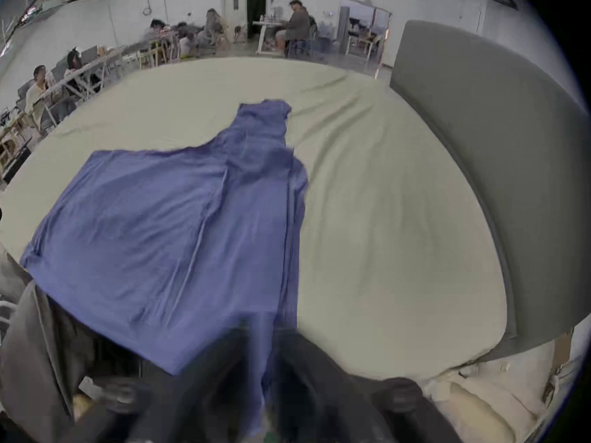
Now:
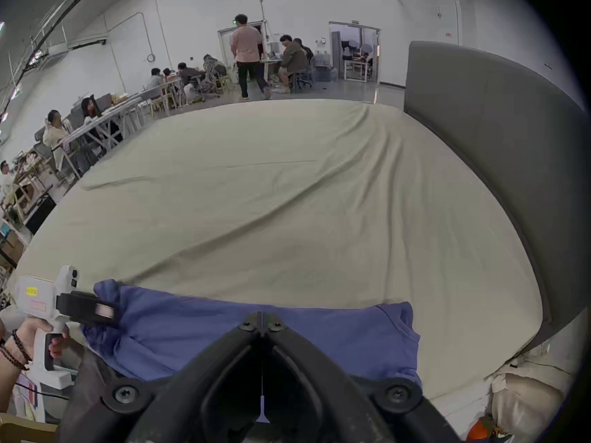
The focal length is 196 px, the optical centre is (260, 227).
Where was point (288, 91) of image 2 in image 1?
[283, 56]
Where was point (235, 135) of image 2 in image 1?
[198, 85]
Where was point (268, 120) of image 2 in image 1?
[237, 73]
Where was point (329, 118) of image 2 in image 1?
[300, 76]
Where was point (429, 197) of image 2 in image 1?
[380, 156]
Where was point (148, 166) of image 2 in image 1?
[112, 113]
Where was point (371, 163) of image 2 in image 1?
[322, 116]
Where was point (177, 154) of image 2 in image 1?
[140, 102]
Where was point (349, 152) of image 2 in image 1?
[303, 105]
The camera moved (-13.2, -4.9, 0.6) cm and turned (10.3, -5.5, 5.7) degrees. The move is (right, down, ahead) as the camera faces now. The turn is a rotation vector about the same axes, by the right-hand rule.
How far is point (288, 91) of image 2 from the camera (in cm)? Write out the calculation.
Match in image 1: (283, 56)
Lens distortion: too large to triangulate
Depth by eye ~ 349.6 cm
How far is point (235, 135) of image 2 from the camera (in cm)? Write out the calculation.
Match in image 1: (198, 85)
Lens distortion: too large to triangulate
Depth by eye ~ 73.7 cm
